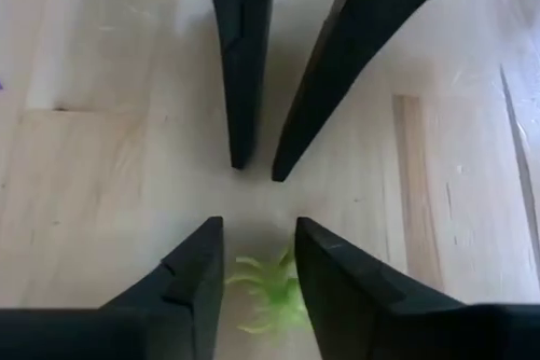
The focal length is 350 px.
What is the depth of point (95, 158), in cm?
11.6
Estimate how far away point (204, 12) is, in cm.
13.3
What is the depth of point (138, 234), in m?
0.111
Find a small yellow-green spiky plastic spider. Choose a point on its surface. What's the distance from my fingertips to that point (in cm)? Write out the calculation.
Where the fingertips would meet: at (267, 237), depth ≈ 10.9 cm
Small yellow-green spiky plastic spider: at (268, 293), depth ≈ 10.8 cm
Forward = object depth − fingertip depth = 10.8 − 10.9 = -0.1 cm
Right of the fingertips ≈ 0.0 cm
Down from the fingertips ≈ 1.7 cm
Total distance = √(forward² + right² + down²) = √((-0.1)² + 0.0² + 1.7²) = 1.7 cm
